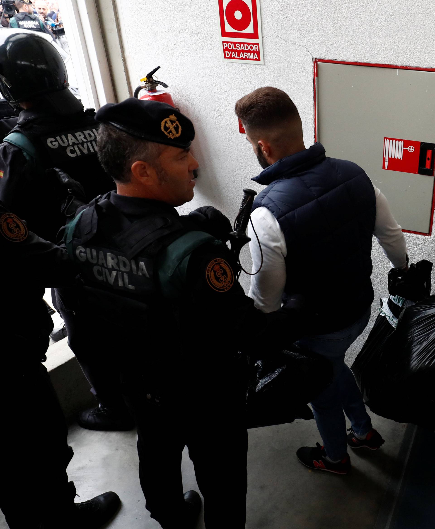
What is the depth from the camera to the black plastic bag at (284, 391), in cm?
159.5
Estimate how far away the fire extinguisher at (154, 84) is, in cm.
254.9
